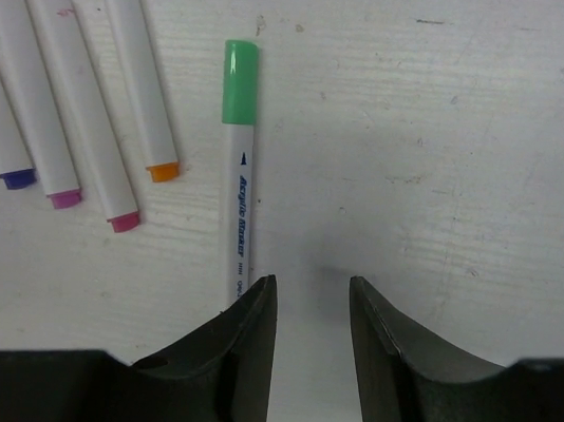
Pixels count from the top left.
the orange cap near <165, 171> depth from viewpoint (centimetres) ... 17
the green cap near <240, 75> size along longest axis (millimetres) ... 31
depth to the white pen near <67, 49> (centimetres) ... 16
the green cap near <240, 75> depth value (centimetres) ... 16
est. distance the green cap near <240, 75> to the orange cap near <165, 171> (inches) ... 2
